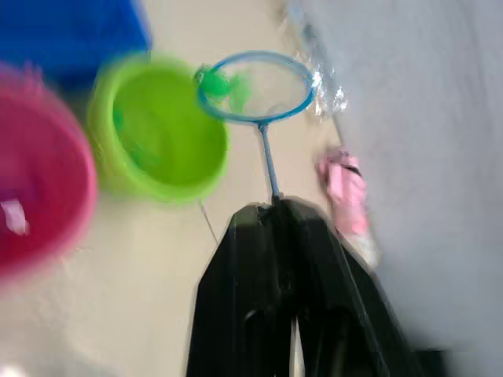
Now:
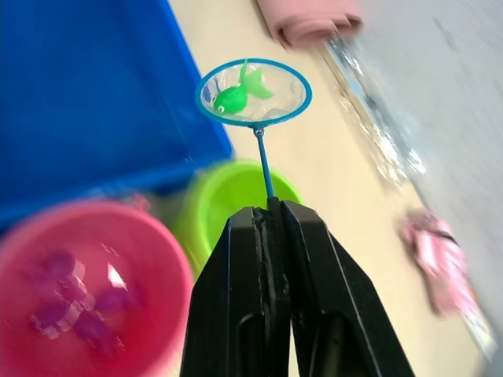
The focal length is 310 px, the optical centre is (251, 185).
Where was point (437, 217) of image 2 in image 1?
[350, 153]
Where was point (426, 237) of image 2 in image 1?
[337, 170]
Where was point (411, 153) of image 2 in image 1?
[338, 91]
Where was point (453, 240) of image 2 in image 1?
[359, 174]
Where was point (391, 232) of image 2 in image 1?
[309, 162]
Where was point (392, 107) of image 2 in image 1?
[327, 41]
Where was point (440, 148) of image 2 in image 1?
[363, 88]
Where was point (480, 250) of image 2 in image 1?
[378, 185]
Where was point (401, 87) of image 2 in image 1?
[339, 21]
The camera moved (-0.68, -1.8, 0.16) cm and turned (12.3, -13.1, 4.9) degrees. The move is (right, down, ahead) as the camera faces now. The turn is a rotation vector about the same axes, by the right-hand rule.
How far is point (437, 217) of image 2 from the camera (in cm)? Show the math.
In image 1: (350, 153)
Lens distortion: small
Corrected for the turn = (350, 153) rotated by (-12.3, 13.1, -4.9) degrees = (435, 208)
Parallax in y = 208 - 217 = -9 px, too small to triangulate
Depth by eye ≈ 58.6 cm
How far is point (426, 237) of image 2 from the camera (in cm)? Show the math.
In image 1: (337, 170)
Lens distortion: small
Corrected for the turn = (337, 170) rotated by (-12.3, 13.1, -4.9) degrees = (423, 228)
Parallax in y = 228 - 237 = -9 px, too small to triangulate
Depth by eye ≈ 51.3 cm
